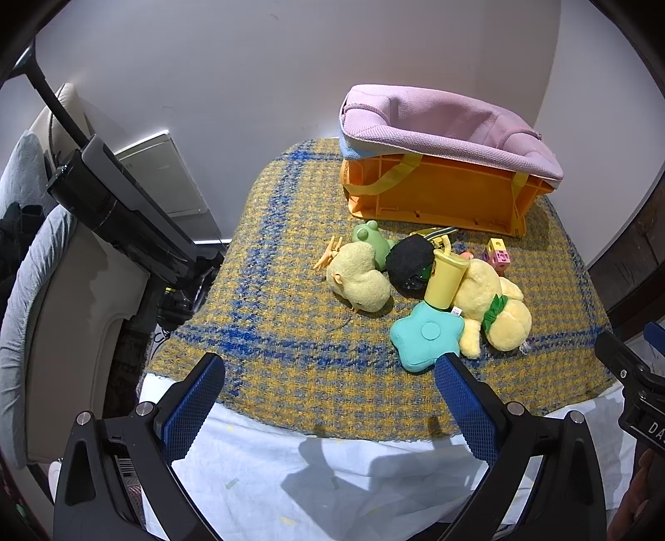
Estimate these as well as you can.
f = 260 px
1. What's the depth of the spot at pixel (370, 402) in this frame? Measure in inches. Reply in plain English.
Somewhere near 9.4 in.
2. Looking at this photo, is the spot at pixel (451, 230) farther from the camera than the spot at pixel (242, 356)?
yes
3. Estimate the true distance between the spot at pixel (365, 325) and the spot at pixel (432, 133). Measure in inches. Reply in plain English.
Best guess: 13.3 in.
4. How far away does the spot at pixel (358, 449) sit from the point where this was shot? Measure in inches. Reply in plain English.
Its depth is about 8.1 in.
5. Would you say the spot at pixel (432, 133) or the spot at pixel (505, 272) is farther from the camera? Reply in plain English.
Probably the spot at pixel (432, 133).
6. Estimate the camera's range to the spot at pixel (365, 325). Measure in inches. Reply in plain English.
11.2 in, roughly.
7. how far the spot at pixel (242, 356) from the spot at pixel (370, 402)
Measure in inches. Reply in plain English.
The distance is about 6.0 in.
